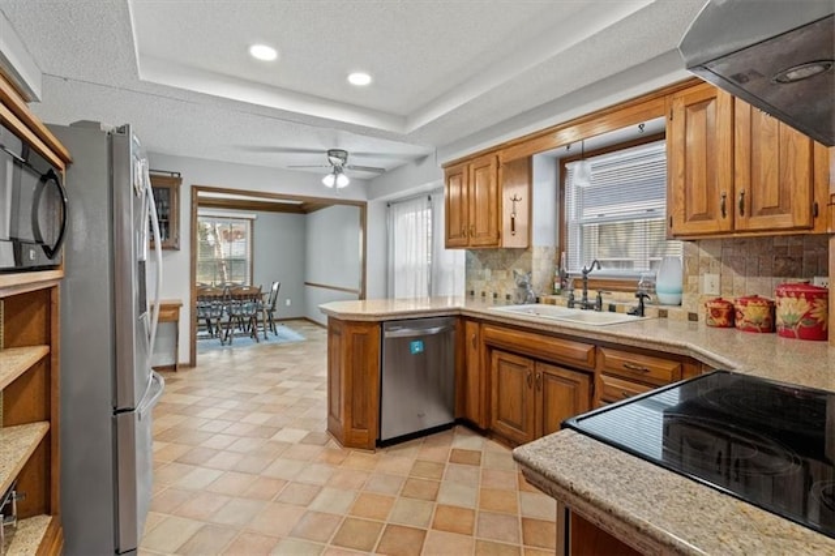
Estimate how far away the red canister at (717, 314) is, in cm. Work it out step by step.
Edge pixels: (704, 312), (734, 312)
True size ≈ 15.3 cm
Apparent size = 734 - 704 = 30 px
Focal length ≈ 430 px
Depth = focal length × true size / apparent size = 430 × 15.3 / 30 = 219.3 cm
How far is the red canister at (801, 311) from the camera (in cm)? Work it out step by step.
Edge pixels: (803, 281), (803, 340)
True size ≈ 25.0 cm
Apparent size = 340 - 281 = 59 px
Depth = focal length × true size / apparent size = 430 × 25.0 / 59 = 182.2 cm
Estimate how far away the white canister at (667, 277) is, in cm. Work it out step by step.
Edge pixels: (669, 255), (669, 305)
True size ≈ 30.1 cm
Apparent size = 305 - 255 = 50 px
Depth = focal length × true size / apparent size = 430 × 30.1 / 50 = 258.9 cm
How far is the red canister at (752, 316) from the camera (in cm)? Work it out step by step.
Edge pixels: (734, 313), (775, 313)
True size ≈ 19.0 cm
Apparent size = 775 - 734 = 41 px
Depth = focal length × true size / apparent size = 430 × 19.0 / 41 = 199.3 cm
